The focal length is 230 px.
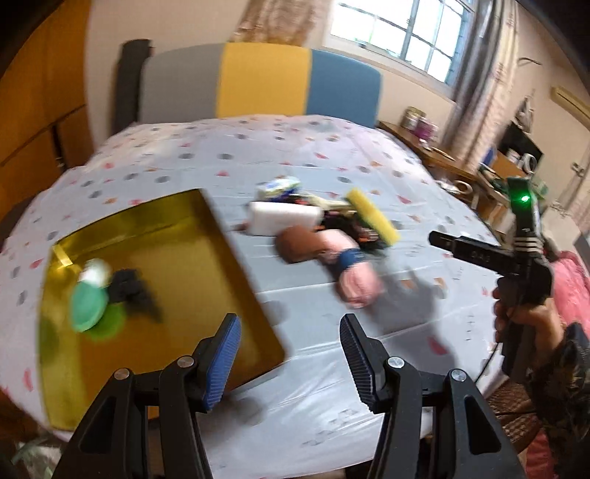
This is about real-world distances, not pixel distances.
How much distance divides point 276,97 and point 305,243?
2.752 feet

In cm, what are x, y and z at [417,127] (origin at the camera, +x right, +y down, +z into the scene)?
(82.7, -84.4, 112.4)

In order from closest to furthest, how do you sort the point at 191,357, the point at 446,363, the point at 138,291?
the point at 191,357 → the point at 138,291 → the point at 446,363

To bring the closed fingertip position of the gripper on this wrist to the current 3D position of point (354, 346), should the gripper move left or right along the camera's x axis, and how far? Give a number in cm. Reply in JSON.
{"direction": "right", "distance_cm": 2.8}

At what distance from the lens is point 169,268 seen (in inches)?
10.92

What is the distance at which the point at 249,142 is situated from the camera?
1.920 feet

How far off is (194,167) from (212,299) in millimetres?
343

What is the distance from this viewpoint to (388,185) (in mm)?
533

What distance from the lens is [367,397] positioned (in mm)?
69

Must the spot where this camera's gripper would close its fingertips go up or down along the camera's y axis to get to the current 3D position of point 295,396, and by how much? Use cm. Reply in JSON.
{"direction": "down", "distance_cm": 10.6}

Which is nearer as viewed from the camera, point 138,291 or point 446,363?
point 138,291

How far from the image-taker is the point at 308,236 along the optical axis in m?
0.301

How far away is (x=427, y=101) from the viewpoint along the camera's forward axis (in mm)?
1079

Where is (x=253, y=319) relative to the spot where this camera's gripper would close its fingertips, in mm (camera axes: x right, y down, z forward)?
(-40, 34, 114)

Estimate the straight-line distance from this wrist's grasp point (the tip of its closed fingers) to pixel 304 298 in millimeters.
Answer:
153

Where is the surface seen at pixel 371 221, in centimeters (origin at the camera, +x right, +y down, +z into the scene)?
(11.9, -5.3, 31.2)

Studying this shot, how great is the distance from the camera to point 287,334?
0.246 meters

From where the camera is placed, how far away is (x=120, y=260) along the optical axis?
10.58 inches

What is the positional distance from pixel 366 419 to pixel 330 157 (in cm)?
60.6

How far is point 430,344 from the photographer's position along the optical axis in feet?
0.851

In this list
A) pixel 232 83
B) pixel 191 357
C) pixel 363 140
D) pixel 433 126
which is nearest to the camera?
pixel 191 357

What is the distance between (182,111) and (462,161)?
5.582 ft

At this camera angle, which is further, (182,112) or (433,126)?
(433,126)

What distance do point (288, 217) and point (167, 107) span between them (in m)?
0.899

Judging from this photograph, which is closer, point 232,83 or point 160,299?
point 160,299
